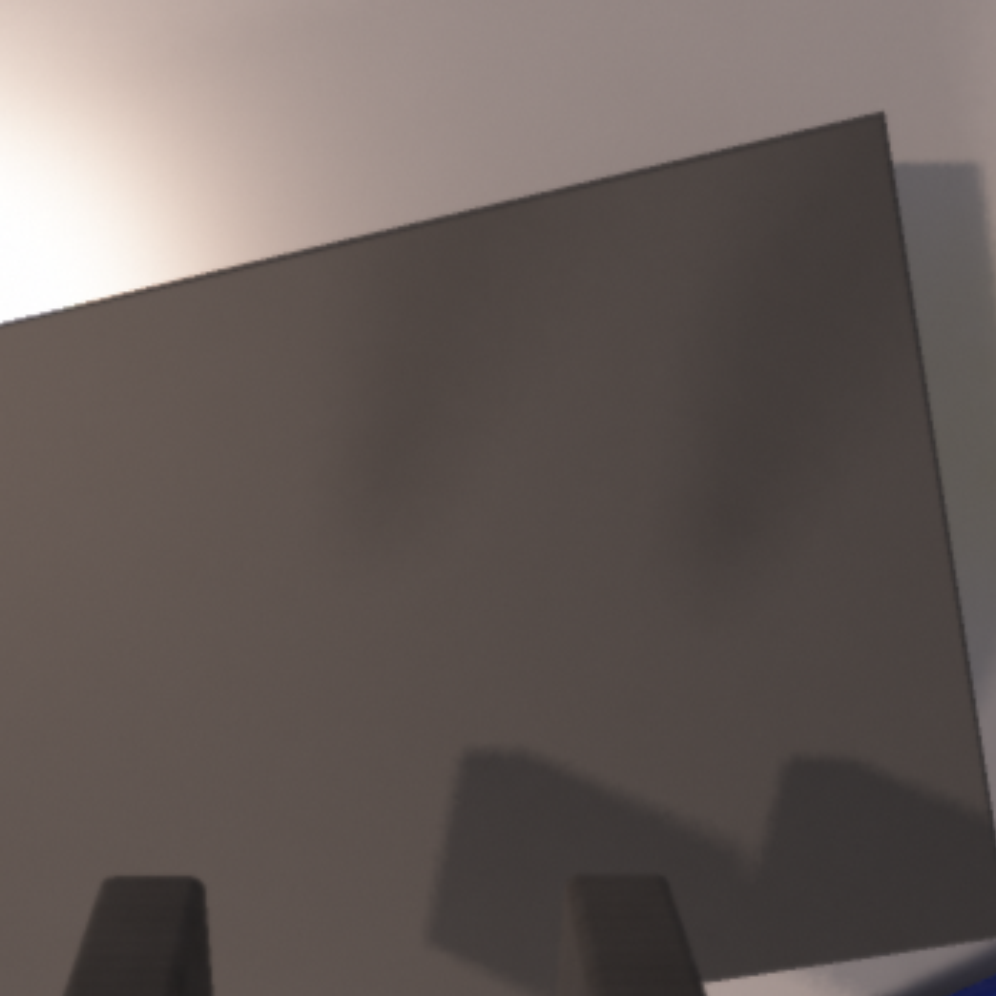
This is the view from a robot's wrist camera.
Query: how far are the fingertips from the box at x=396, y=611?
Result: ~2.0 inches.
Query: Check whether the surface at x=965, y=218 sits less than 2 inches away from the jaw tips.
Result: Nope.
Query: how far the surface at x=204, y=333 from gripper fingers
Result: ~3.1 inches.
